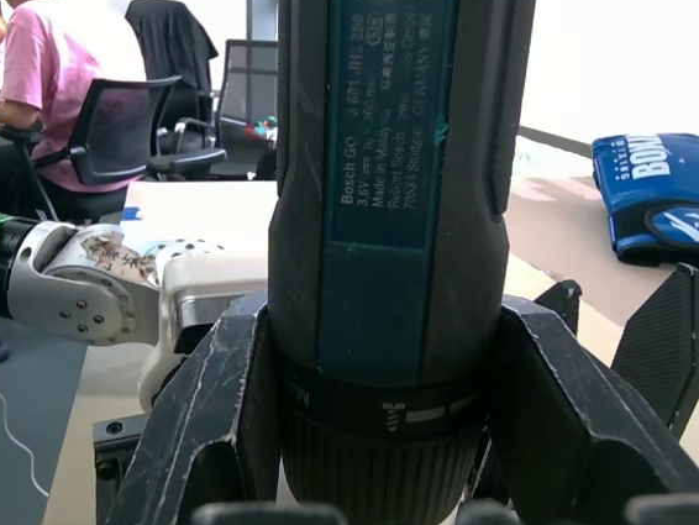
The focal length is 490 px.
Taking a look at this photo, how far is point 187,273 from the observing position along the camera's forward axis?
6.79 inches

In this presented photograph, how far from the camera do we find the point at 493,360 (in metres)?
0.078

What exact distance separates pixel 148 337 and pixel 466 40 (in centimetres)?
25.5

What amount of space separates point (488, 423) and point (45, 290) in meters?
0.255

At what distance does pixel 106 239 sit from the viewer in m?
0.272

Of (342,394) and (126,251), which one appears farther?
(126,251)

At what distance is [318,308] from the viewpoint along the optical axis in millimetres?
69

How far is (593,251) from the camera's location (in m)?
0.540

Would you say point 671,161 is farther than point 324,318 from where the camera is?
Yes

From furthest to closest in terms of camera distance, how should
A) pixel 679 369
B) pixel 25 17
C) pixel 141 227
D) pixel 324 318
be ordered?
pixel 25 17
pixel 141 227
pixel 679 369
pixel 324 318

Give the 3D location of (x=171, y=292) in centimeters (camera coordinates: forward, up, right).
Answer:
(17.2, -1.0, -6.3)

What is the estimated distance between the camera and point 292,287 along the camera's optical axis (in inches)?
2.76

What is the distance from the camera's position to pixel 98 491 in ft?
0.516

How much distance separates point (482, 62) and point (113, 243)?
25.6 centimetres

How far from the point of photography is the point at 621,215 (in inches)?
22.16

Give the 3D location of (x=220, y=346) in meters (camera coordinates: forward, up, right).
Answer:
(0.069, -0.012, -0.018)

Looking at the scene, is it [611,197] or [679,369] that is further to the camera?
[611,197]

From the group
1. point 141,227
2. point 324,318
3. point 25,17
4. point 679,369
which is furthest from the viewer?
point 25,17

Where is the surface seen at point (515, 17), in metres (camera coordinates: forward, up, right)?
(0.060, 0.031, 0.021)

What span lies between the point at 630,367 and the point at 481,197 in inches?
5.07

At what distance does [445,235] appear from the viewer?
6.4cm

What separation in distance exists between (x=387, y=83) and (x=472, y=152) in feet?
0.045
